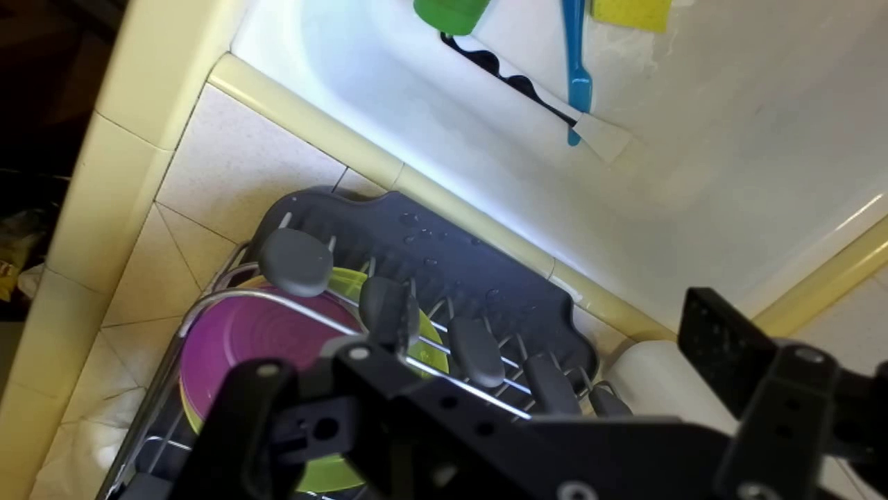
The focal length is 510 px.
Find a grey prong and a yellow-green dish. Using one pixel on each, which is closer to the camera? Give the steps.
Grey prong: pixel (294, 263), depth ≈ 27.1 cm
Yellow-green dish: pixel (329, 473), depth ≈ 39.9 cm
Depths: 27.1 < 39.9
Answer: grey prong
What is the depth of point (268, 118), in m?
0.357
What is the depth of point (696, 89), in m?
0.496
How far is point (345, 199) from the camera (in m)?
0.360
